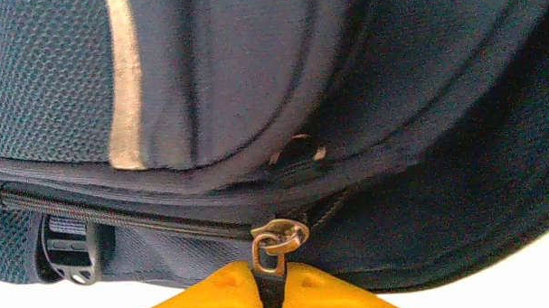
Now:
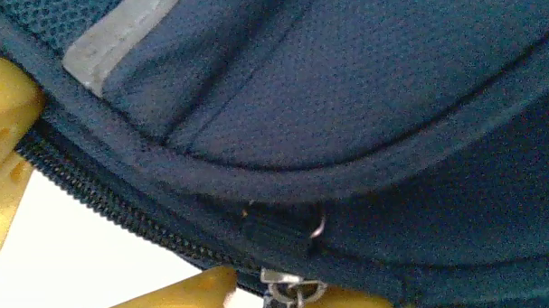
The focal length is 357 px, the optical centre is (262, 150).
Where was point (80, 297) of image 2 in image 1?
out of view
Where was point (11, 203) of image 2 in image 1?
out of view
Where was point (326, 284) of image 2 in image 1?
on the gripper
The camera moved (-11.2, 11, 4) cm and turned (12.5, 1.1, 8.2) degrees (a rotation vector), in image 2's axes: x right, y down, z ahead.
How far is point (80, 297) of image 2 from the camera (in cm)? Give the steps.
Match in image 1: out of view, so can't triangulate
Depth ≈ 19.3 cm
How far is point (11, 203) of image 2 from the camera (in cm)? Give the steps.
Match in image 1: out of view, so can't triangulate
Depth ≈ 8.0 cm
